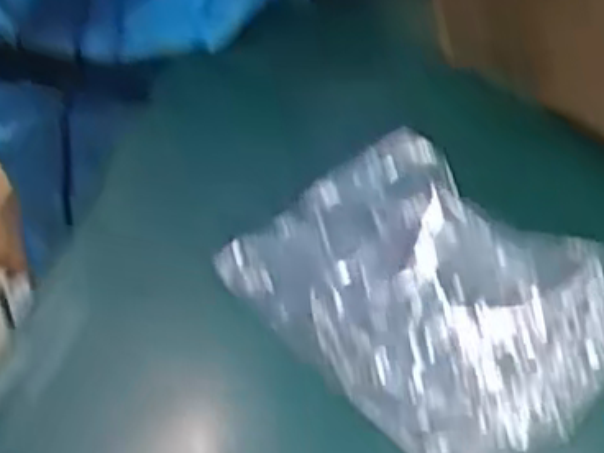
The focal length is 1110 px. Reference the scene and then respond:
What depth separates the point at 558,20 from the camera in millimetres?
582

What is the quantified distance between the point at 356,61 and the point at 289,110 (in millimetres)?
62

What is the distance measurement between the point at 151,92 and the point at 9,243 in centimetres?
27.8

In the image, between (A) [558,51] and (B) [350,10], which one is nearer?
(A) [558,51]

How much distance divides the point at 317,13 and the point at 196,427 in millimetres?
390

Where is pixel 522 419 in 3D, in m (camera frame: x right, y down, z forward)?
(0.087, 0.076, 0.434)

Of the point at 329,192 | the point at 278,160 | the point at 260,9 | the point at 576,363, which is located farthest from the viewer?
the point at 278,160

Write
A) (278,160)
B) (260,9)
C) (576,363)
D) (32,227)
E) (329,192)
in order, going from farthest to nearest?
(32,227) → (278,160) → (260,9) → (329,192) → (576,363)

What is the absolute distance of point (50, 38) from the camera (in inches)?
30.69

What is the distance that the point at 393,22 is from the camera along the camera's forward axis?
0.784m

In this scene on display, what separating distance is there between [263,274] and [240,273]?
1.7 cm

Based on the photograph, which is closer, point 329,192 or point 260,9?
point 329,192

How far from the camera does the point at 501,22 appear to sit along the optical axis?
2.042ft

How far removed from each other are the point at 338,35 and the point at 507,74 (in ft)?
0.564

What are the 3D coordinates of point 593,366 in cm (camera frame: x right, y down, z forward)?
(11.5, 5.5, 43.2)

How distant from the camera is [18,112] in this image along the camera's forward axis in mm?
903

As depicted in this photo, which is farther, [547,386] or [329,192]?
[329,192]

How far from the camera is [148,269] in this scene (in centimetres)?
95.2

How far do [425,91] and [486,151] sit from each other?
153 mm

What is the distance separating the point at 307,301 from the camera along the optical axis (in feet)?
1.667

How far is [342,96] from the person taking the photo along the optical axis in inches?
32.51

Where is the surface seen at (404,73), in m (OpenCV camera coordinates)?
(0.074, -0.110, 0.800)

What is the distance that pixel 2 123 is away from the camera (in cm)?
92.3
